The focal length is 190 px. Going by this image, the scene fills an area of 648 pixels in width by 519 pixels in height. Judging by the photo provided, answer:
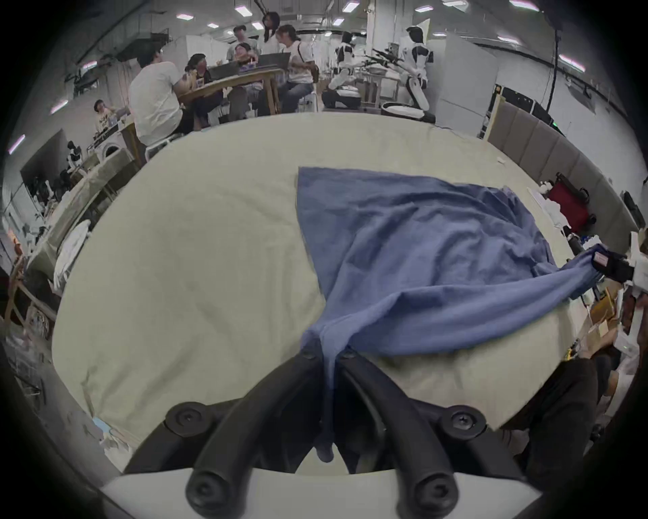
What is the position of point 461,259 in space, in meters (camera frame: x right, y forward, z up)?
(0.187, 0.221, 0.001)

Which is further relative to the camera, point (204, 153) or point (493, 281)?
point (204, 153)

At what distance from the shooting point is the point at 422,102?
5.547ft

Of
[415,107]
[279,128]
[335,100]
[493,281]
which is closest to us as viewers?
[493,281]

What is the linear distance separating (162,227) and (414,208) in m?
0.502

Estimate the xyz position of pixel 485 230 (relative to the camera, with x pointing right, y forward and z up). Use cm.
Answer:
(31.2, 28.4, 5.7)

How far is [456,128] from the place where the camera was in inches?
84.65

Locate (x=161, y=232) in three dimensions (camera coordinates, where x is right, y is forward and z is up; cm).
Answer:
(-33.2, 29.7, 5.6)

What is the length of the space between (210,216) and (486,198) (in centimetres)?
59.0

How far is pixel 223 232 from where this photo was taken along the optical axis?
28.9 centimetres

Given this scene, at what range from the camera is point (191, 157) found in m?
0.515

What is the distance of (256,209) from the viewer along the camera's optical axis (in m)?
0.319

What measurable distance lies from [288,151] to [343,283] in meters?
0.417

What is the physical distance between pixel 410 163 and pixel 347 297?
41.8 cm

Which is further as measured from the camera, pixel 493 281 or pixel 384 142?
pixel 384 142

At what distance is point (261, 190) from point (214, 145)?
453 millimetres

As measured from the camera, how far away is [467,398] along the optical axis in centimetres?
14.3

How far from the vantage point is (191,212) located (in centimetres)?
32.6

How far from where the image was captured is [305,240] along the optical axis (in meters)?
0.275

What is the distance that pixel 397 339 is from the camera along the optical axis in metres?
0.161

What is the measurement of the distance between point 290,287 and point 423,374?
0.601 ft

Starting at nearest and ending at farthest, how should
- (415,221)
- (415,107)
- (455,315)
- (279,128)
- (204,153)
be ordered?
(455,315) → (415,221) → (204,153) → (279,128) → (415,107)

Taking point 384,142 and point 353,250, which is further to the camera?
point 384,142
